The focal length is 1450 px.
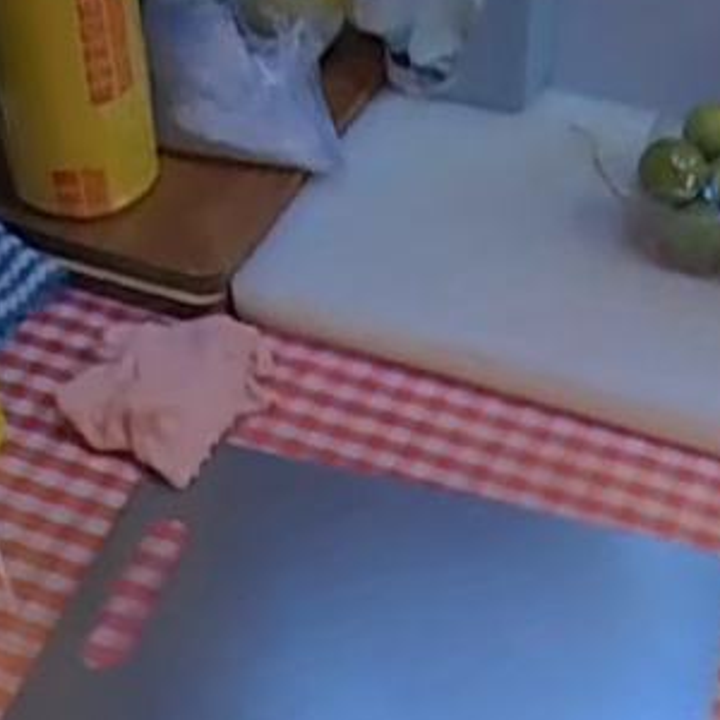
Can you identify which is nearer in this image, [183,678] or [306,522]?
[183,678]

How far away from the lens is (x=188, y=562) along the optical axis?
81.7cm

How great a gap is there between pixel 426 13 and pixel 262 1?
11.6 centimetres

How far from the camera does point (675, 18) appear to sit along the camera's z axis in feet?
3.644

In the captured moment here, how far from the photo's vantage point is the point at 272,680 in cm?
75.1

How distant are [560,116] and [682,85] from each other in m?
0.127

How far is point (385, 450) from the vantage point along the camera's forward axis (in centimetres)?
87.9

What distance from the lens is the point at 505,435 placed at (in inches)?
34.89

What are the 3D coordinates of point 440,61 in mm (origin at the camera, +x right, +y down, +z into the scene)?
(59, -217, 1067)

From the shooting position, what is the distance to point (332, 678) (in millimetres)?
752

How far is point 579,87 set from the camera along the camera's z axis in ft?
3.590

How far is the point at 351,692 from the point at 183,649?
0.305 feet

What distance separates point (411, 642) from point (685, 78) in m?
0.576

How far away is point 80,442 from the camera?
0.879 metres

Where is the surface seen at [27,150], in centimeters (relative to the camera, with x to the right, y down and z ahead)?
(-23.1, -14.6, 102.0)

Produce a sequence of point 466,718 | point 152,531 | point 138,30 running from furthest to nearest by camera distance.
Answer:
point 138,30
point 152,531
point 466,718

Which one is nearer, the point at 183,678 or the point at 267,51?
the point at 183,678

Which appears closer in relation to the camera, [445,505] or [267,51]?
[445,505]

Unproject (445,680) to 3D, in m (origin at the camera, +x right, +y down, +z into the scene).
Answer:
(0.045, 0.168, 0.753)

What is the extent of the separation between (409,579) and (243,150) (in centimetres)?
34.5

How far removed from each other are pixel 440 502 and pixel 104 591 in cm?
20.1

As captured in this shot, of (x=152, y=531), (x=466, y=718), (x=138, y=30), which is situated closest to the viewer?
(x=466, y=718)

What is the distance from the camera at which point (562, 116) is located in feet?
3.583
